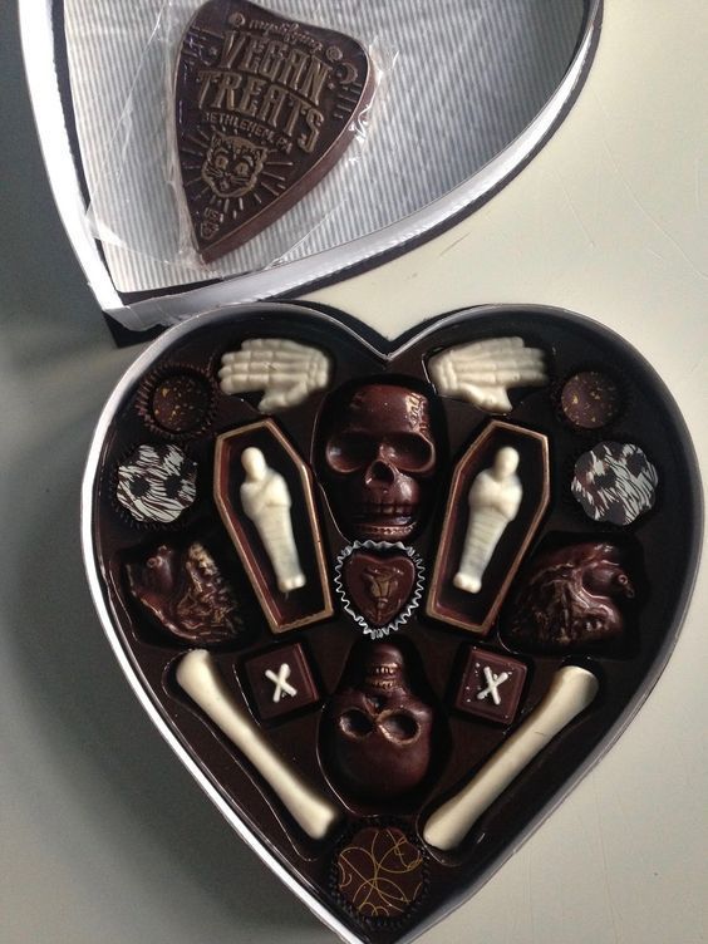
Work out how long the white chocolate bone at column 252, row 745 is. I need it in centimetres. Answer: roughly 7.4 cm
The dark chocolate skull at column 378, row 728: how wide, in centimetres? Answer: roughly 3.5 cm
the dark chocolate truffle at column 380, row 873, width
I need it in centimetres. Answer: roughly 2.9 cm
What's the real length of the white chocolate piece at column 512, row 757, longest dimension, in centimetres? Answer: roughly 7.4 cm
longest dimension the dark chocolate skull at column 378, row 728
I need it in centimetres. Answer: roughly 4.9 cm
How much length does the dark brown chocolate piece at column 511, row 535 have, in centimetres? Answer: roughly 6.8 cm
